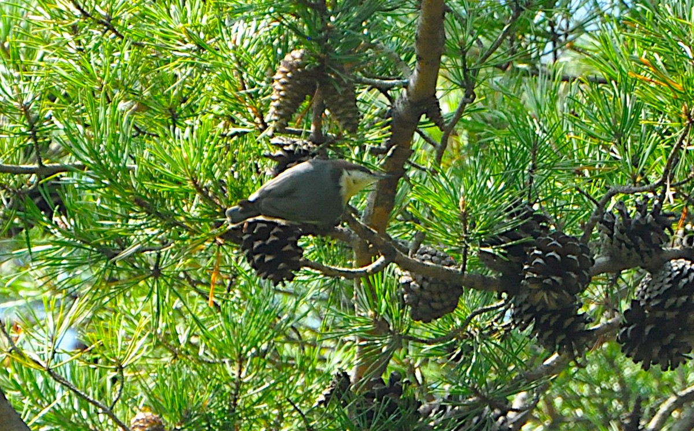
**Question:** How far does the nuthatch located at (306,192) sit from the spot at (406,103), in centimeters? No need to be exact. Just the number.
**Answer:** 11

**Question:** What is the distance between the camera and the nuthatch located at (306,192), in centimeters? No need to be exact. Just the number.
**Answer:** 78

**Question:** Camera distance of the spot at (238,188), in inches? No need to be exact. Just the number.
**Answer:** 32

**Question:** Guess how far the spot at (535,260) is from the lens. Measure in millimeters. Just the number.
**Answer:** 793

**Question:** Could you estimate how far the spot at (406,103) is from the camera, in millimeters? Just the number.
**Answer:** 848

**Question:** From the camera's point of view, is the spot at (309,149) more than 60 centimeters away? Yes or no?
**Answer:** Yes.

